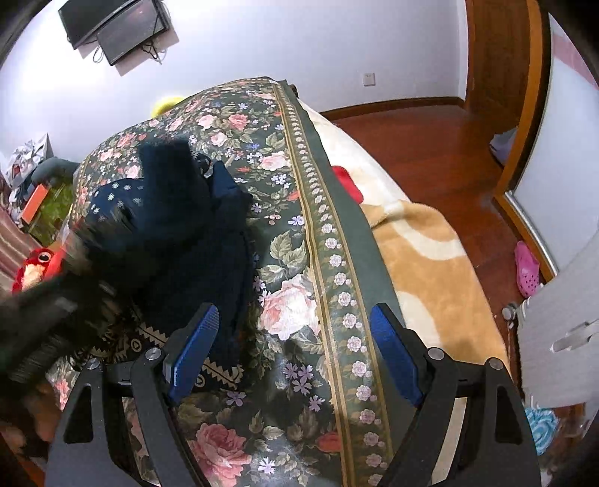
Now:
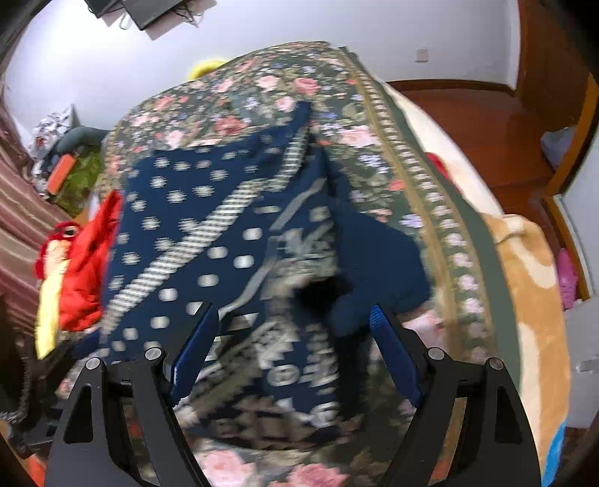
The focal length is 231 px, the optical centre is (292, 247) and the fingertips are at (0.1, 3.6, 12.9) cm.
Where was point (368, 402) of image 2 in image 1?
[258, 367]
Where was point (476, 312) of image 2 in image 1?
[343, 284]
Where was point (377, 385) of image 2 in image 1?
[262, 351]
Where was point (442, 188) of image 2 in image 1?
[326, 191]
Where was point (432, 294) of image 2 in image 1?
[305, 272]
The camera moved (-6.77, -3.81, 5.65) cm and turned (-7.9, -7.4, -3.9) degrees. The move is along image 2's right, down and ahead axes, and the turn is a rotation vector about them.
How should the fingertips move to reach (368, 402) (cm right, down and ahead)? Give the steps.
Match in image 1: (258, 367)
Lens distortion: too large to triangulate
Depth ≈ 13.4 cm
Right of the camera ≈ 5.6 cm
Down from the camera ≈ 11.3 cm
From the fingertips = (right, down, depth) − fingertips = (5.6, 11.3, 13.4) − (0.1, 3.6, 12.9) = (5.5, 7.7, 0.5) cm
Would closing now pinch that exact spot? no
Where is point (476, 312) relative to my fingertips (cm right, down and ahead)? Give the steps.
Match in image 1: (343, 284)
Lens distortion: too large to triangulate
Depth ≈ 12.1 cm
Right of the camera ≈ 13.2 cm
Down from the camera ≈ 4.7 cm
From the fingertips = (right, down, depth) − fingertips = (13.2, 4.7, 12.1) − (0.1, 3.6, 12.9) = (13.1, 1.1, -0.8) cm
Would closing now pinch that exact spot? no
